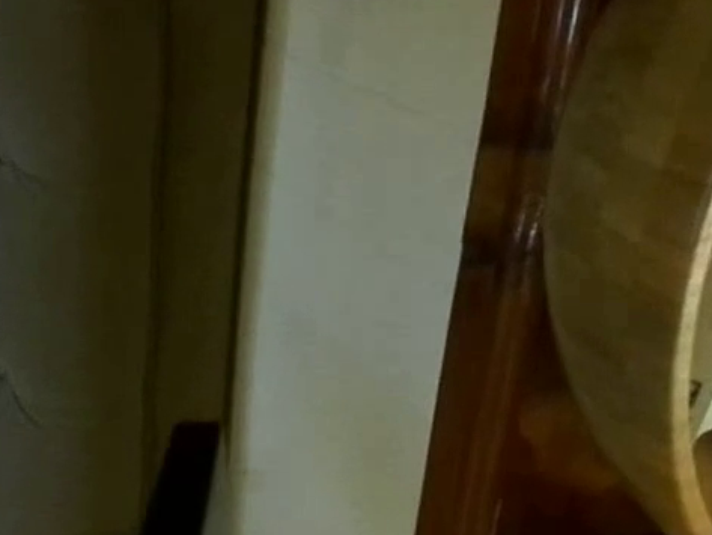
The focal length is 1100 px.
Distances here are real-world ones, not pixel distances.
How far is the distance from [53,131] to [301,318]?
7.97 inches

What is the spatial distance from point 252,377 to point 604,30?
522mm

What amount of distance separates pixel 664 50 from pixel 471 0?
0.935 feet

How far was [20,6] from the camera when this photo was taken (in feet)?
2.193

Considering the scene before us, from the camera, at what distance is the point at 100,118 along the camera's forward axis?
0.685m

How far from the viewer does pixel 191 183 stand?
0.744 metres

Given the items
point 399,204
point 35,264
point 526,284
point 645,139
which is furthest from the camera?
point 35,264

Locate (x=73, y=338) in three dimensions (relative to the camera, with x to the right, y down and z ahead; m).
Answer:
(-0.190, 0.048, 0.733)

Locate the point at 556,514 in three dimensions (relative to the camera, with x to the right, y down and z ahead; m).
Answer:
(0.090, 0.112, 0.497)

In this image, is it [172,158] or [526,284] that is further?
[172,158]

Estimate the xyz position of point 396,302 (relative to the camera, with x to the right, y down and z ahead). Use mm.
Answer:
(24, 21, 661)

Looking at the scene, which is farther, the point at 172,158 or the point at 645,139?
the point at 172,158

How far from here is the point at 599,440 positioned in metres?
0.353

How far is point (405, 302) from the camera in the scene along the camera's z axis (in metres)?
0.656

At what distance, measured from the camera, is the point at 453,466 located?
0.477 m

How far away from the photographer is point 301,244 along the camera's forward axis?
73.5 centimetres

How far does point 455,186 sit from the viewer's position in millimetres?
604

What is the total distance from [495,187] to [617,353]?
132 mm

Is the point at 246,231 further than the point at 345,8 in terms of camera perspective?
Yes

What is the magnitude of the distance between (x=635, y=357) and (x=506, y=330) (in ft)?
0.453

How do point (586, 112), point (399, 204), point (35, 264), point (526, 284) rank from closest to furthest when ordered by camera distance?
point (586, 112) < point (526, 284) < point (399, 204) < point (35, 264)

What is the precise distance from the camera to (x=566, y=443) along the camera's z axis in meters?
0.480

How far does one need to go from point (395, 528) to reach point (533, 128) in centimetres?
35.6
